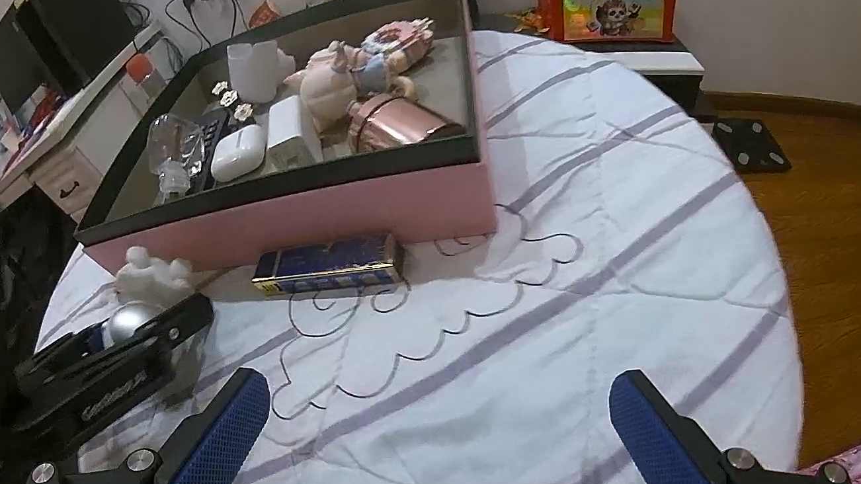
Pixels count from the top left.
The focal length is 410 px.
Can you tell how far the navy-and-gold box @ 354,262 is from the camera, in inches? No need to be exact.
~7 in

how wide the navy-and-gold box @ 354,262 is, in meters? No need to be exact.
~0.02 m

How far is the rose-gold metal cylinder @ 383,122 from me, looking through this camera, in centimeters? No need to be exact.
~19 cm

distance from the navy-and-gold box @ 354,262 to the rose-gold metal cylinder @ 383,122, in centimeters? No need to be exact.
~7 cm

